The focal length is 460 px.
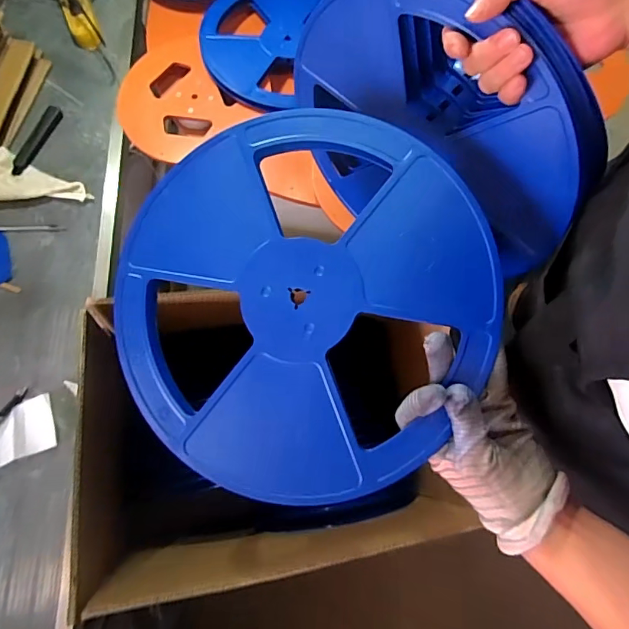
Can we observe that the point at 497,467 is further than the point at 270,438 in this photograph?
No

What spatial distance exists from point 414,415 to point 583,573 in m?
0.147

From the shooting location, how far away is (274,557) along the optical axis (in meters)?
0.634

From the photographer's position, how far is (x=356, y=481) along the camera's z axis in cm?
36.6

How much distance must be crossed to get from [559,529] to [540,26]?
356 millimetres

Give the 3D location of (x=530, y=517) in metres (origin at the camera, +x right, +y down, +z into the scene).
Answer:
(0.155, 0.144, 0.338)

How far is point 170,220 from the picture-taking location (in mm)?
396

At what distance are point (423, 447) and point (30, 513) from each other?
0.682 meters

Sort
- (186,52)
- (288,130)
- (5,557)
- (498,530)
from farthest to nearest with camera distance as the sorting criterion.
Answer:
1. (186,52)
2. (5,557)
3. (288,130)
4. (498,530)

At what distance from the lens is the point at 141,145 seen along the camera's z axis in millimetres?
765

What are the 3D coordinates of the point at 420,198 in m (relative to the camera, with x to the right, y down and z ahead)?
(0.087, -0.096, 0.369)

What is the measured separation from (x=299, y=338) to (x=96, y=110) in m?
0.787

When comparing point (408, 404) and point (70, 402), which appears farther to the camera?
point (70, 402)

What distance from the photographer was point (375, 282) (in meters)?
0.372

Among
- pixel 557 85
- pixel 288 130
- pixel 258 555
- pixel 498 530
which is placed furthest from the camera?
pixel 258 555

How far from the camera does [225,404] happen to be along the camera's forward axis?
38.8 centimetres

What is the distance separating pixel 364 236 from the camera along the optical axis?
372mm

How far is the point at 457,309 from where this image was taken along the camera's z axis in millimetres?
366

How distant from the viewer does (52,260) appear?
820 mm

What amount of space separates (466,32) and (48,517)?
2.813ft

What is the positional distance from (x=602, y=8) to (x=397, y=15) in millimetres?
147

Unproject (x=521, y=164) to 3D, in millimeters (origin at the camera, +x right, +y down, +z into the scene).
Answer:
(177, -128, 380)

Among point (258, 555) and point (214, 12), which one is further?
point (214, 12)
